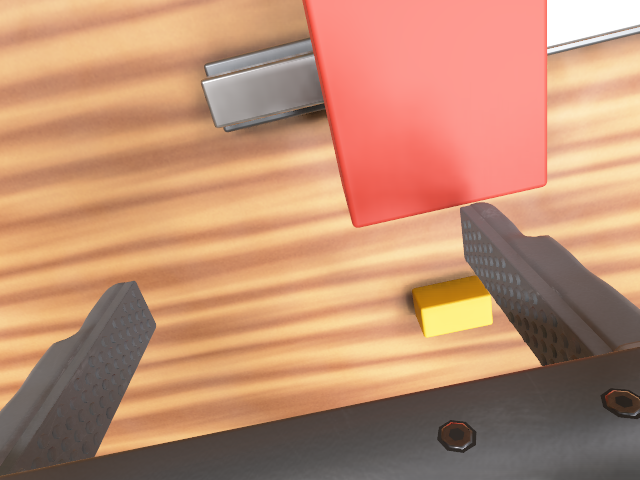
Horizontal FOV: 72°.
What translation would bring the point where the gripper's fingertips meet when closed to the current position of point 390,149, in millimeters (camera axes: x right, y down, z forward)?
(30, -40, -5)

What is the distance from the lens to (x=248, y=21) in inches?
8.95

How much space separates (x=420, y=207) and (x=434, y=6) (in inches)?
2.48

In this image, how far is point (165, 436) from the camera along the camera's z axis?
35.2cm

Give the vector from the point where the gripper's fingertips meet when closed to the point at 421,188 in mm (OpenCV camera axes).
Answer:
(42, -28, 1)

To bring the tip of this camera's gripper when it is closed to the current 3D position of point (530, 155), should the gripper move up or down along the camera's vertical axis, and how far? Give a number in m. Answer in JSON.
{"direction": "up", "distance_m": 0.039}

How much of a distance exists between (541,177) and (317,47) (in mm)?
88

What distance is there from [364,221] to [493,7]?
0.250 ft

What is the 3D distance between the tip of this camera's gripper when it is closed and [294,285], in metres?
0.146

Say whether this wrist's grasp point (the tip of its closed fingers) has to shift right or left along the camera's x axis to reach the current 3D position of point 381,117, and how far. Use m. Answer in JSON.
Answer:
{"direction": "right", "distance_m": 0.026}

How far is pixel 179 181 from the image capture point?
0.262 m

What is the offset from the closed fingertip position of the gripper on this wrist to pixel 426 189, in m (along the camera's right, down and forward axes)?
(0.043, -0.027, 0.002)

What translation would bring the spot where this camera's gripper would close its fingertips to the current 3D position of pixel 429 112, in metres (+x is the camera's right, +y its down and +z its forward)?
(0.042, -0.051, -0.010)

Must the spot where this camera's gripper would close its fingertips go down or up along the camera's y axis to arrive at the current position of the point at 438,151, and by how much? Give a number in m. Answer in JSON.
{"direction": "up", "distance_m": 0.039}

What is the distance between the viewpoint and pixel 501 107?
143 mm

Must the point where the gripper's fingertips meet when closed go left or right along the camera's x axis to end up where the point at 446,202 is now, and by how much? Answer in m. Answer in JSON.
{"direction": "right", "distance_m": 0.051}

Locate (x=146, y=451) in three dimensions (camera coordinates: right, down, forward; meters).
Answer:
(-0.025, 0.031, 0.065)

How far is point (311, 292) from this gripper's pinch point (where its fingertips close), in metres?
0.149

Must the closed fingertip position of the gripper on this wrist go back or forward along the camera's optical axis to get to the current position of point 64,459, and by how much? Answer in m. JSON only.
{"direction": "back", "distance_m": 0.052}

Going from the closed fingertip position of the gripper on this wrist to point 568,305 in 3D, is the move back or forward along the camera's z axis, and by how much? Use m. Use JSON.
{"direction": "back", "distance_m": 0.061}
